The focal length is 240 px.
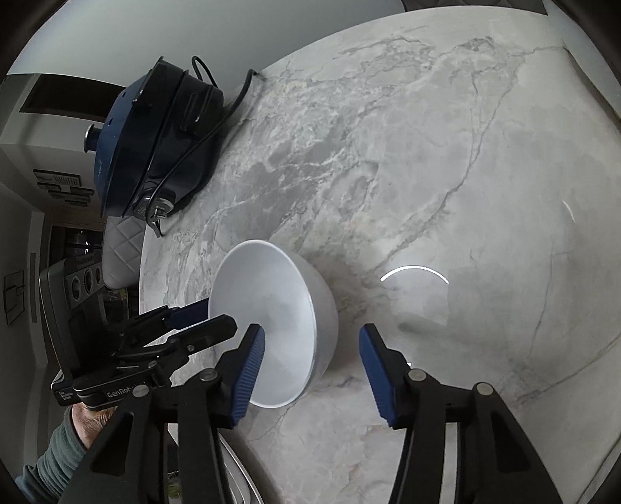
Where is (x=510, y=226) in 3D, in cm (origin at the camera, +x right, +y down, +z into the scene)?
(11.2, -1.7, 10.0)

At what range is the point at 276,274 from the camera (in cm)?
17.2

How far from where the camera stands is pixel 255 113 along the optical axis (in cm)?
27.4

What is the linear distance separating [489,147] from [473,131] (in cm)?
1.6

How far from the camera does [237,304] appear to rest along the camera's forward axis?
18.2 cm

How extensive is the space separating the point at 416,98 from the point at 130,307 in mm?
3792

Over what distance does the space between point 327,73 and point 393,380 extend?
0.269 metres

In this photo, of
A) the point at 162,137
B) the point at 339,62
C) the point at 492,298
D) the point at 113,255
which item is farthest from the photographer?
the point at 113,255

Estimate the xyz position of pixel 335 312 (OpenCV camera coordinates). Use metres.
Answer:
(0.015, 0.036, 0.142)

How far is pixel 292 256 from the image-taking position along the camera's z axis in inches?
5.18

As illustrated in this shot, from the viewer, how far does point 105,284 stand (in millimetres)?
802

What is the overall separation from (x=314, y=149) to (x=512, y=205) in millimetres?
161

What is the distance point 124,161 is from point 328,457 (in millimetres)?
385

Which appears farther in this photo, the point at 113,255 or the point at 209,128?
the point at 113,255

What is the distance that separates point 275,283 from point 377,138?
13.3 centimetres

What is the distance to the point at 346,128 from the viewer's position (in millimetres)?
180

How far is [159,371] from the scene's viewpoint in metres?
0.109

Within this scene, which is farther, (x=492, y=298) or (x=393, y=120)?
(x=393, y=120)

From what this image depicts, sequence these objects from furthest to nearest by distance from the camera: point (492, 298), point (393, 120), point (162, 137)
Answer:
point (162, 137), point (393, 120), point (492, 298)

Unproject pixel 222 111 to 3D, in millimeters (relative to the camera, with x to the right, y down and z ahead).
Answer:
(-132, -215, 303)

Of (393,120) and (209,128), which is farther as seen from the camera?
(209,128)

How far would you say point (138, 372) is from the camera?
10.2cm

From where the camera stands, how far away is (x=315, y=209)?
7.48 inches
